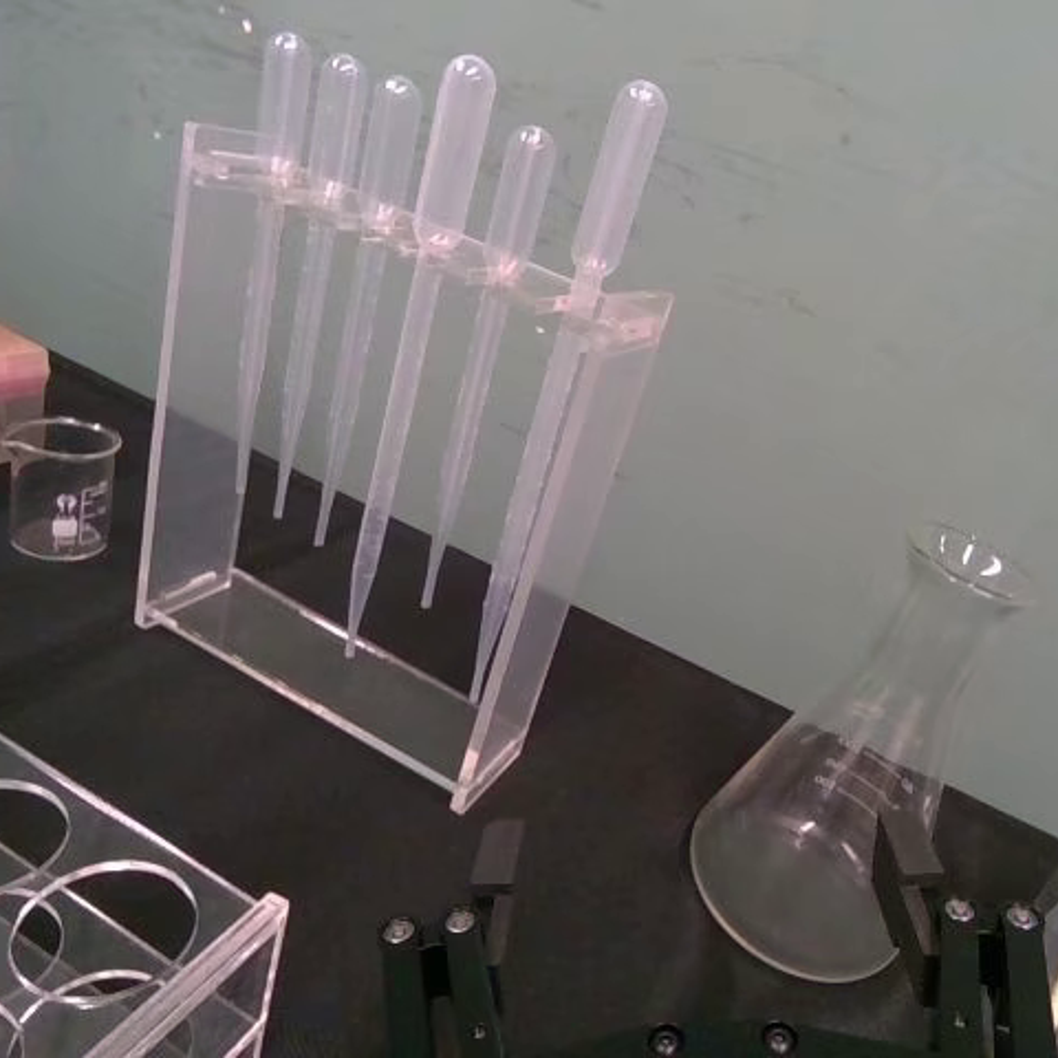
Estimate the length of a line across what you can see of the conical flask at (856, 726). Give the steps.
True size ≈ 15.4 cm
Edge pixels: (767, 959), (934, 525)
Size in the image = √((934 - 767)² + (959 - 525)²) = 465 px
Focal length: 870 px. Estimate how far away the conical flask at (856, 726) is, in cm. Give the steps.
Depth = focal length · true size / size in the image = 870 · 15.4 / 465 = 28.8 cm
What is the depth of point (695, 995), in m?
0.273
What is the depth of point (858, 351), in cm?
61.7
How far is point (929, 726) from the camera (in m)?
0.267
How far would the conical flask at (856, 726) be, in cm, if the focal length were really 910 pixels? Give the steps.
Depth = focal length · true size / size in the image = 910 · 15.4 / 465 = 30.1 cm
